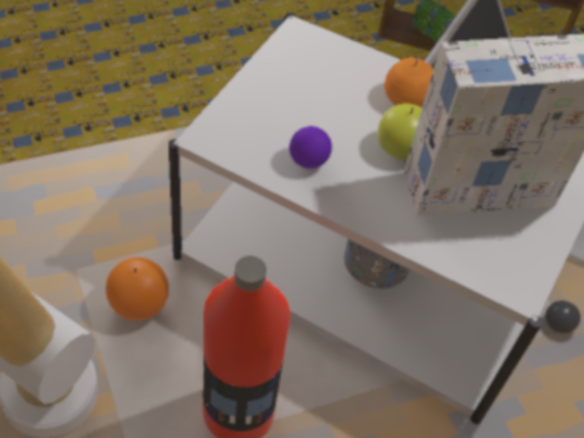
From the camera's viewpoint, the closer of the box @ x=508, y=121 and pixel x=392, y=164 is the box @ x=508, y=121.
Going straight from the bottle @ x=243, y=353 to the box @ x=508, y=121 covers 34.1 centimetres.
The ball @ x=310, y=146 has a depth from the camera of 94.2 centimetres.
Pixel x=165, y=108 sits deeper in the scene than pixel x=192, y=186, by 137.4 centimetres.
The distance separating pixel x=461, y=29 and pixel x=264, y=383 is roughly 63.9 centimetres.
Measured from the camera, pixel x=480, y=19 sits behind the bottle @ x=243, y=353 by 47.4 centimetres.
